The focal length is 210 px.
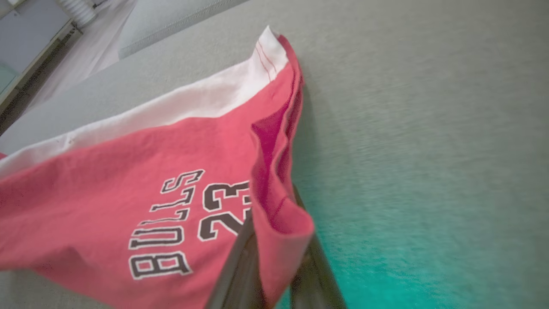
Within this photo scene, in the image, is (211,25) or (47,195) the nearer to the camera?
(47,195)

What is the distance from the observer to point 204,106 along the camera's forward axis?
16.4 cm

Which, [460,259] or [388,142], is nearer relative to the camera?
[460,259]

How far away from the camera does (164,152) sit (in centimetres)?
15.0

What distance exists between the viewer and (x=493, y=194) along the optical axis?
0.09 metres

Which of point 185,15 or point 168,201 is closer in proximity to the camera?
point 168,201

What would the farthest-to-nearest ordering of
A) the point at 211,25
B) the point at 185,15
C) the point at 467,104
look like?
the point at 185,15 → the point at 211,25 → the point at 467,104

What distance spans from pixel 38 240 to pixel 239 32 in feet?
0.80

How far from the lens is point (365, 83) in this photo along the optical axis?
0.436 feet

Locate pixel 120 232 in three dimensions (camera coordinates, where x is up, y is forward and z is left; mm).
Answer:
(-36, 124, 92)

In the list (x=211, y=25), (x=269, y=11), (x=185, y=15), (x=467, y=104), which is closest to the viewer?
(x=467, y=104)

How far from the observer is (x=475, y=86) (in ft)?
0.36

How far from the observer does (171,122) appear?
16.8 centimetres

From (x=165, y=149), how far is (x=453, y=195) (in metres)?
0.17

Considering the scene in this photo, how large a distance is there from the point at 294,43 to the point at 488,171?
158 mm

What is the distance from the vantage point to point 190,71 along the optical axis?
0.21 meters

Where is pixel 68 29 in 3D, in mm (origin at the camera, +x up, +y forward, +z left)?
(1565, 2172, 2267)

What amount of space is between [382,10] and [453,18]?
1.99 inches

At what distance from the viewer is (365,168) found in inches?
4.34

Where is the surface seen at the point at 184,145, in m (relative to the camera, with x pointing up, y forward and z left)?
(0.018, 0.147, 0.063)

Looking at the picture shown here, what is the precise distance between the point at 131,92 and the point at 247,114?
0.17 meters

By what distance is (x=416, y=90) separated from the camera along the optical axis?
121 mm

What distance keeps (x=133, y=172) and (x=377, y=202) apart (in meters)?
0.16
